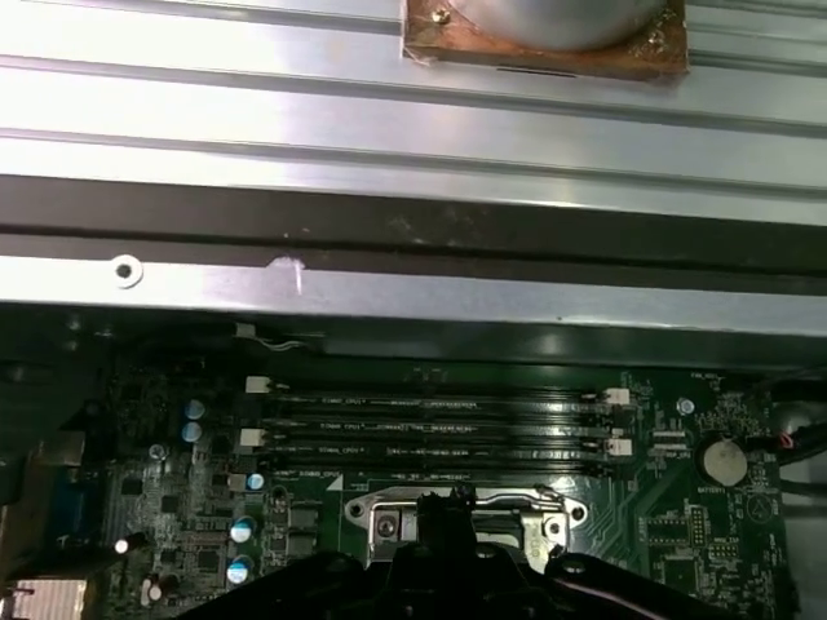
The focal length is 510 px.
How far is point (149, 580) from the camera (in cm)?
20.0
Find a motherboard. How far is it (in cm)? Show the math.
Location: (242, 474)
Opposite edges: (106, 484), (778, 486)
Size in pixels = sqrt((778 - 106)^2 + (486 - 484)^2) = 672 px
Real size ≈ 29.4 cm
Distance from the camera = focal length * real size / size in pixels = 510 * 29.4 / 672 = 22.3 cm
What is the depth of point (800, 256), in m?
0.08
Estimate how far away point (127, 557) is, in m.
0.20
